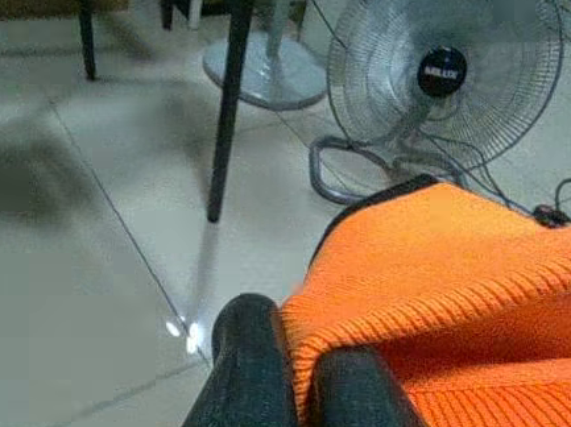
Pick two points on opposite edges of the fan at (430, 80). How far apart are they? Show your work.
Actual size ≈ 45.2 cm
Edges: (329, 80), (557, 80)
Size in pixels = 557 − 329 = 228 px
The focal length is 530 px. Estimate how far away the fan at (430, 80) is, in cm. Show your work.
Distance = focal length × actual size ÷ size in pixels = 530 × 45.2 ÷ 228 = 105.1 cm
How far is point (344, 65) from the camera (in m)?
1.088
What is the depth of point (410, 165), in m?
1.284
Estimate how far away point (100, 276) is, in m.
0.956
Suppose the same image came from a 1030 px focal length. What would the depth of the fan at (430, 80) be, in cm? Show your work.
Distance = focal length × actual size ÷ size in pixels = 1030 × 45.2 ÷ 228 = 204.2 cm
